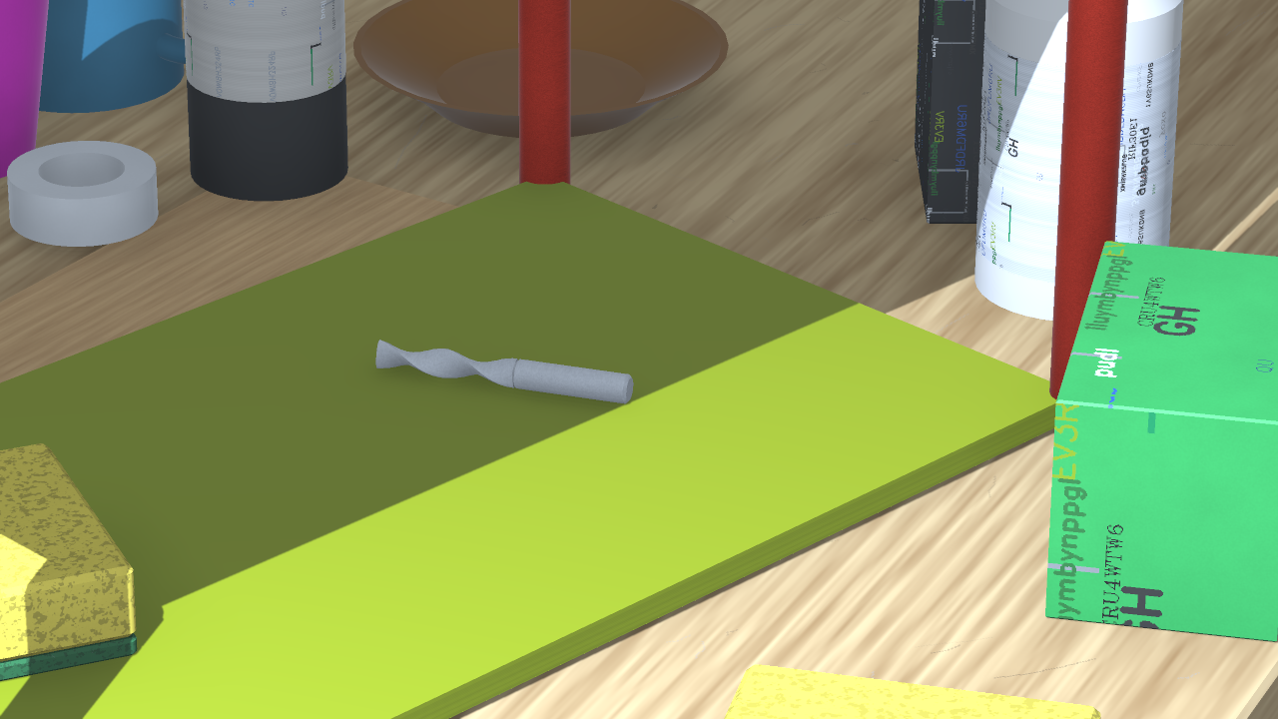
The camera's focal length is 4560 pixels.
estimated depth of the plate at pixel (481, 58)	1.8 meters
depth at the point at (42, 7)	1.7 meters
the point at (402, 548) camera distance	1.4 meters
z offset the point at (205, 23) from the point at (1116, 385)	0.3 meters
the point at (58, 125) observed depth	1.8 meters
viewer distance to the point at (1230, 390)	1.4 meters
